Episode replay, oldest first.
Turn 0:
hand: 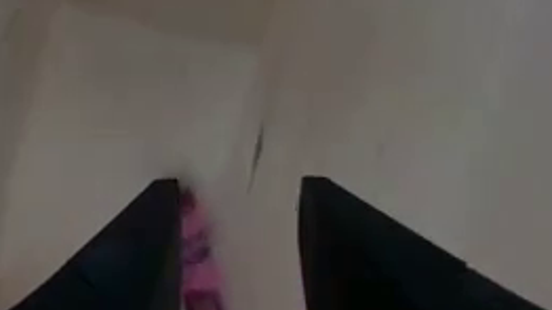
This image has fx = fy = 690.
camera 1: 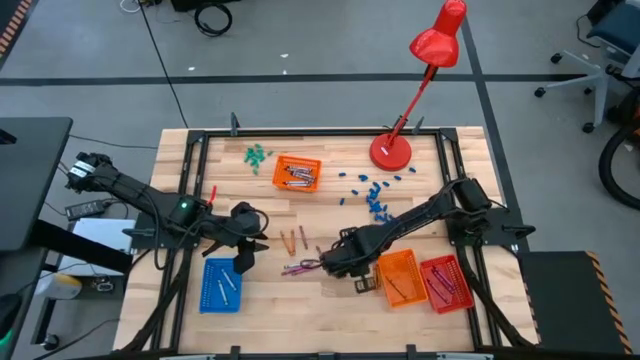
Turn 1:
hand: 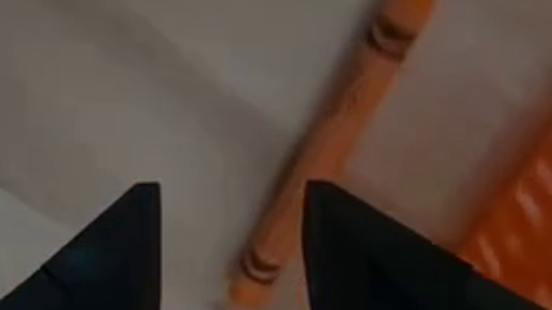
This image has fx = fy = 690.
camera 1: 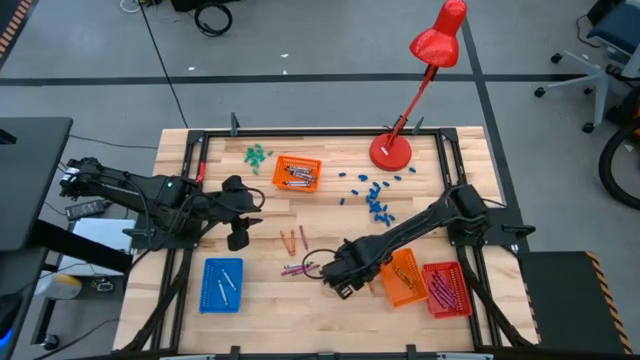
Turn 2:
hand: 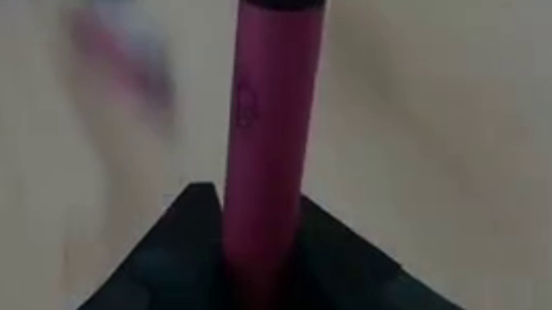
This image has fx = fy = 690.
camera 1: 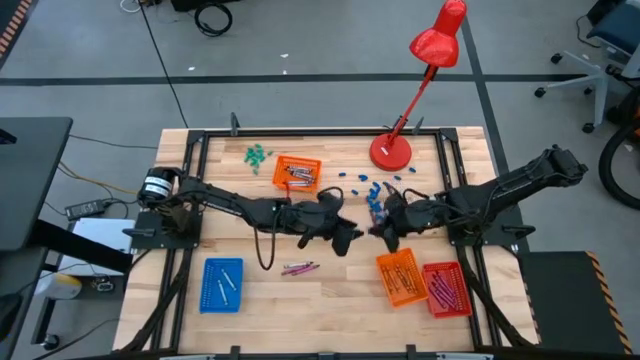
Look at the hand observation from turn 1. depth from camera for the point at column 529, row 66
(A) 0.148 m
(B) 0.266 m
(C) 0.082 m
A
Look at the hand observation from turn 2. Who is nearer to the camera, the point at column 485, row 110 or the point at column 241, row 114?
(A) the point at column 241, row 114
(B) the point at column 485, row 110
A
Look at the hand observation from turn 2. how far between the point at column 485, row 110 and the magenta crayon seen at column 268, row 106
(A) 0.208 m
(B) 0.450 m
A
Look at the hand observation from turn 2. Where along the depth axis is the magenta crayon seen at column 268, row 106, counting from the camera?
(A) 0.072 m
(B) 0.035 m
A
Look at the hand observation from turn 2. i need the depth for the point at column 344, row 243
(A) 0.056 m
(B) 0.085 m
B
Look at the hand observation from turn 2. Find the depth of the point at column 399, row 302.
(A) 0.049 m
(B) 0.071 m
B
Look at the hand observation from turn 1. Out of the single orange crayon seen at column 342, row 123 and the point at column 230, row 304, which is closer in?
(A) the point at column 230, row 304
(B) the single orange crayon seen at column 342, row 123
B
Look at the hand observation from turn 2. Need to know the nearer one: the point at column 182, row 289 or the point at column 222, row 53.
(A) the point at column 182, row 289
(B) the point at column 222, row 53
A
